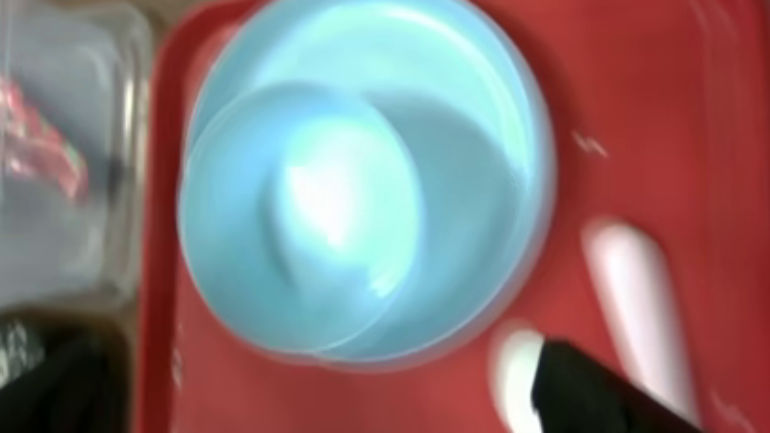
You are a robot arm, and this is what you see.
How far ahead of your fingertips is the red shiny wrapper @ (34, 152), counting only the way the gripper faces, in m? 0.212 m.
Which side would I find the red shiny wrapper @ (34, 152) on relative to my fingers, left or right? Left.
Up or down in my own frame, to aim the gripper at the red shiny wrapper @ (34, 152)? Down.
